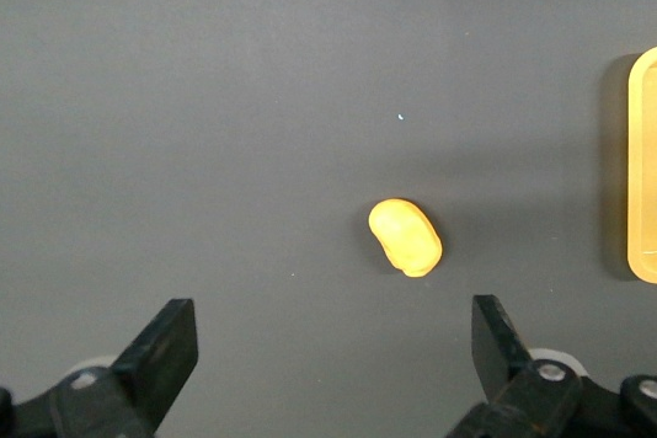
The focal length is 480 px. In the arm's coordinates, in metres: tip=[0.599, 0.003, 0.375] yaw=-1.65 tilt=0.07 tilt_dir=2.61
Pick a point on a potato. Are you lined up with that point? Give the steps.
Potato: pixel (407, 238)
Spot straight below the gripper: (366, 153)
Offset right in the image ≈ 0.044 m
Offset up in the image ≈ -0.082 m
Image right, in the arm's axes = (cos(yaw), sin(yaw)) = (cos(-1.65), sin(-1.65)) = (-0.079, -0.997)
Image up, in the arm's axes = (-sin(yaw), cos(yaw)) = (0.997, -0.079)
Move = offset right · image right + offset up · image up = 0.044 · (-0.079, -0.997) + (-0.082) · (0.997, -0.079) = (-0.085, -0.037) m
New position = tip + move = (0.599, 0.003) + (-0.085, -0.037) = (0.514, -0.034) m
Length of the move = √((-0.085)² + (-0.037)²) = 0.093 m
Lined up (within 0.02 m)? 0.093 ≥ 0.02, so no
